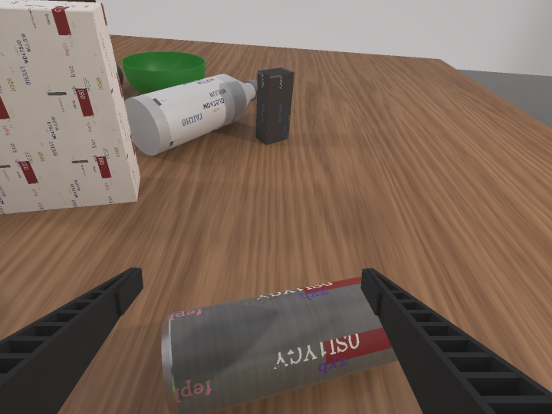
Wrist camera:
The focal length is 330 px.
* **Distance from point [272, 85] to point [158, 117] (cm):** 14.2
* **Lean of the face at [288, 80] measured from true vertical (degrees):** 0
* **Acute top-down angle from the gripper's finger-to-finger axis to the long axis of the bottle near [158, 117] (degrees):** 53
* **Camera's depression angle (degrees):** 37
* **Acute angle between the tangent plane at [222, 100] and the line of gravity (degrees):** 25
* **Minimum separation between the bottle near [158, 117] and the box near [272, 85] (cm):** 3.6
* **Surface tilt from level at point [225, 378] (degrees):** 55
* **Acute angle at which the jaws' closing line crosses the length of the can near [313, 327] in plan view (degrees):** 15
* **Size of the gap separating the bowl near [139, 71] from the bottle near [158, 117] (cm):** 4.2
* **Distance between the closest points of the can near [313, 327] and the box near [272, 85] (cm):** 27.0
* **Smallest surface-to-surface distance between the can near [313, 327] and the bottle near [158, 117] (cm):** 24.2
